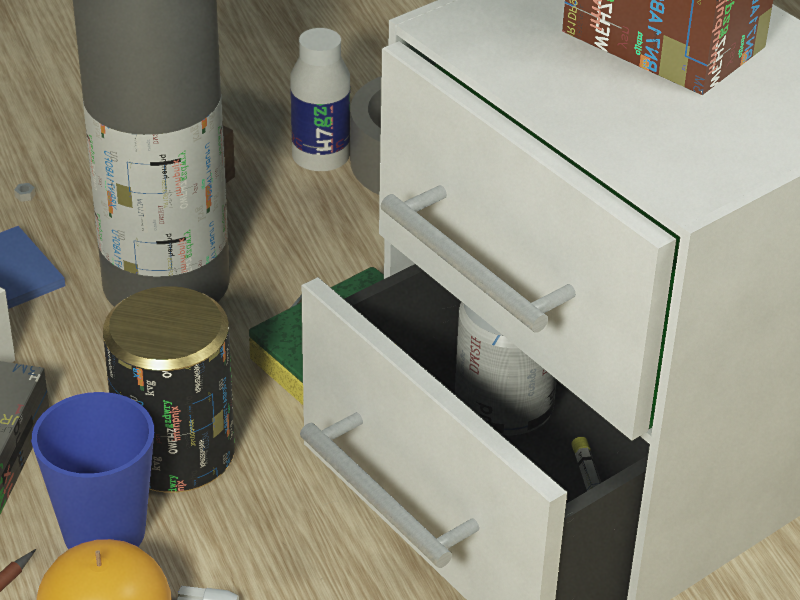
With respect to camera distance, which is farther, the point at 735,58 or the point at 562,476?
the point at 562,476

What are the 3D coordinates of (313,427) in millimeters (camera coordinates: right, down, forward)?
(-50, 74, 1125)

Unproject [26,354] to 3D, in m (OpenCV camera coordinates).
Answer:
(-0.247, 0.036, 1.285)

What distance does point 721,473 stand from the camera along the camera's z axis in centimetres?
109.0

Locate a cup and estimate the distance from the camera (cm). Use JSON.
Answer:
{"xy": [96, 447], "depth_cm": 115.7}

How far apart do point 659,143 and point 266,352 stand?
36.8 cm

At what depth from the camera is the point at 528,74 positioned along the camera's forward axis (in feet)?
3.39

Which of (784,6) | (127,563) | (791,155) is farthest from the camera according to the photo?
(784,6)

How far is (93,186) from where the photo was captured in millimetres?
1271

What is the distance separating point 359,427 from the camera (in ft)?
3.75

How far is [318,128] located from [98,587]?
18.79 inches

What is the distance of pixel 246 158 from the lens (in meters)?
1.45

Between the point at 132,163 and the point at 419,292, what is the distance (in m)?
0.20

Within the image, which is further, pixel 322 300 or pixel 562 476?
pixel 562 476

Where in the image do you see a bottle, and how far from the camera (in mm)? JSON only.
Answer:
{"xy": [320, 102], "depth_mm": 1404}

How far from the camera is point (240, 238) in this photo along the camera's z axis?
1382 mm

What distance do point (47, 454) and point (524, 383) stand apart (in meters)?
0.29

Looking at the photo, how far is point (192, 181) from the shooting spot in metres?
1.25

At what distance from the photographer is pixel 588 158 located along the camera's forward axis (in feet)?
3.21
